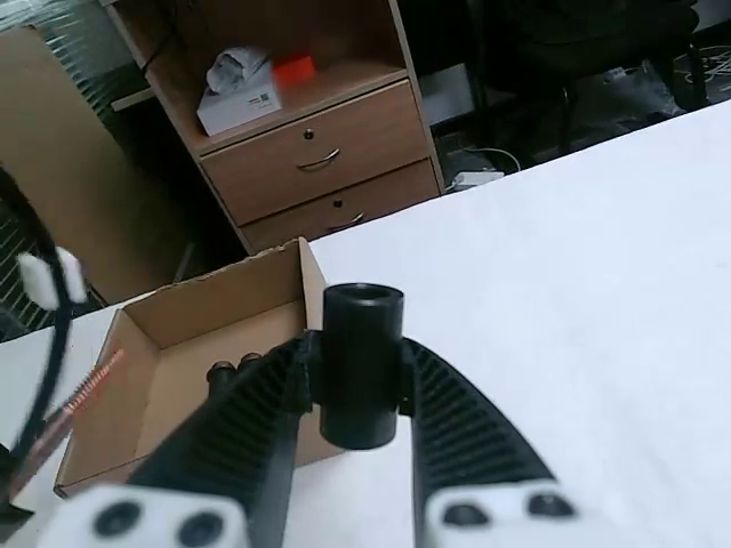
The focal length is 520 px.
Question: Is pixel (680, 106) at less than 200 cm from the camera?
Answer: Yes

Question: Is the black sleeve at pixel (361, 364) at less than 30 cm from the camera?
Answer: Yes

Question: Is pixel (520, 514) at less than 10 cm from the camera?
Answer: Yes

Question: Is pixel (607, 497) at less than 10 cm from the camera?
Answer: No

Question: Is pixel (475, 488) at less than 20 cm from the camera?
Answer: Yes

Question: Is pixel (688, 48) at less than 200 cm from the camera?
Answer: Yes

